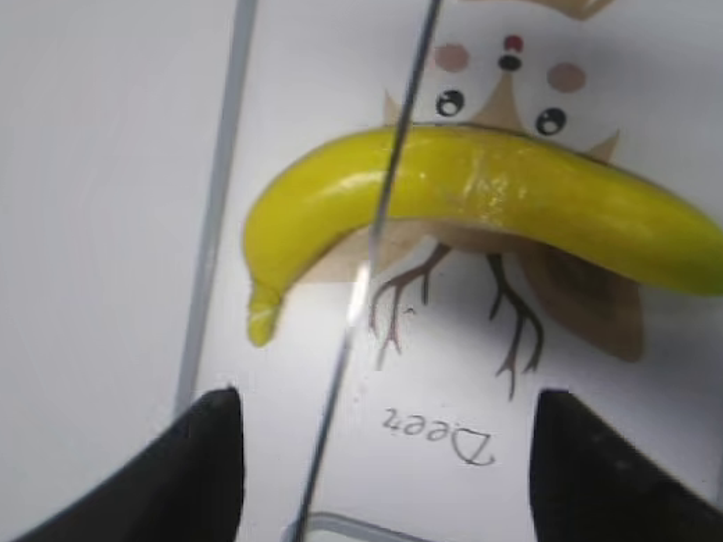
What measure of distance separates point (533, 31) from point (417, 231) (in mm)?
87

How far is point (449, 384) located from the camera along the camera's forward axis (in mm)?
279

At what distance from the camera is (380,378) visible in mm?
285

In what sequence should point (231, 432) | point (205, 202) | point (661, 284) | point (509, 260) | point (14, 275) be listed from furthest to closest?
point (14, 275), point (205, 202), point (509, 260), point (661, 284), point (231, 432)

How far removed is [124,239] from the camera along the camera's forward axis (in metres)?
0.306

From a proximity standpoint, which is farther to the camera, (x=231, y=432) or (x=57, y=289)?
(x=57, y=289)

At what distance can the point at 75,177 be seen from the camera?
1.006ft

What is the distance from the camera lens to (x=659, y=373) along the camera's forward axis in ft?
0.861

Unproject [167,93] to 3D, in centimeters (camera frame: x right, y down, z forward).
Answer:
(-8.3, -7.6, 29.3)

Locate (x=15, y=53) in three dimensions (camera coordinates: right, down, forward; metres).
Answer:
(-0.152, -0.096, 0.305)

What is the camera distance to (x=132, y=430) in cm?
31.6

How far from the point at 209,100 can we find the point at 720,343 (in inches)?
8.88

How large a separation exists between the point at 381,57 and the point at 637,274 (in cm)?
12.7

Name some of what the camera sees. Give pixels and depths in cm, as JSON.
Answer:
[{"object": "banana", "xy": [480, 206], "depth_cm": 23.4}]

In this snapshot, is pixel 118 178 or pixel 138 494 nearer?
pixel 138 494

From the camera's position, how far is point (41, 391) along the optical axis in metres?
0.324

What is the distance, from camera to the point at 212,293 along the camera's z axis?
0.297 metres

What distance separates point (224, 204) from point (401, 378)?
0.105 metres
